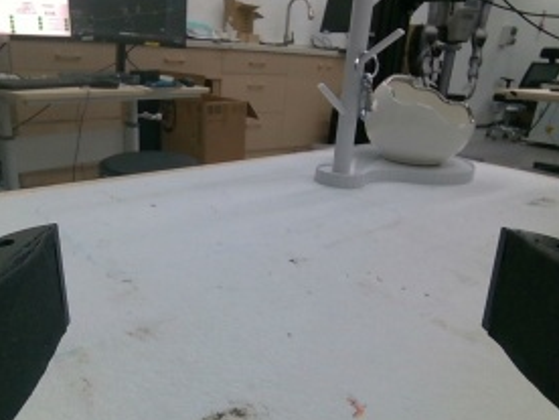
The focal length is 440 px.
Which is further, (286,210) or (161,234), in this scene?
(286,210)

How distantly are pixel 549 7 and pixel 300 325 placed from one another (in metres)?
4.808

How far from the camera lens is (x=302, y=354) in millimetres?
208

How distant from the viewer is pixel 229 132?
231.7 centimetres

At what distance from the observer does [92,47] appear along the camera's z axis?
82.83 inches

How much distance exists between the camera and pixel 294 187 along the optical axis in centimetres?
50.8

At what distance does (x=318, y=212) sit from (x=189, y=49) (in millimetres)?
2363

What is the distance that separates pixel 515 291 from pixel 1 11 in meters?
1.707

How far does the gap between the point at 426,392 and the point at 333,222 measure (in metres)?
0.221

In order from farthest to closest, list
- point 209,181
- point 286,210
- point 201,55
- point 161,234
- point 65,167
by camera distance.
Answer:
point 201,55, point 65,167, point 209,181, point 286,210, point 161,234

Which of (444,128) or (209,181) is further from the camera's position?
(444,128)

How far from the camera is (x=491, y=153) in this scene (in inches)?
176.90

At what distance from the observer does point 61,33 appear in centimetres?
149.4

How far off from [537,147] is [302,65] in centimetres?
332.6

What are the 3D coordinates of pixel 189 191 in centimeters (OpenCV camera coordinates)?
(-9.6, -1.9, 45.5)

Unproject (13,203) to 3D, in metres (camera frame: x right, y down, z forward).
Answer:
(-0.239, -0.006, 0.368)

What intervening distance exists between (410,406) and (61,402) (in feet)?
0.454

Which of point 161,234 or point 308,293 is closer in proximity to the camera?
point 308,293

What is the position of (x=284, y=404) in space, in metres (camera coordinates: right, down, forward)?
(0.002, 0.077, 0.174)

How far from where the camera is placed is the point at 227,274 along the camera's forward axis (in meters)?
0.281

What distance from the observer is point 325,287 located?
0.918 ft

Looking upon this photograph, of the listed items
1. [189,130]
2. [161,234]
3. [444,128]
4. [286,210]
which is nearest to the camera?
[161,234]

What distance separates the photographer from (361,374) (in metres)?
0.200
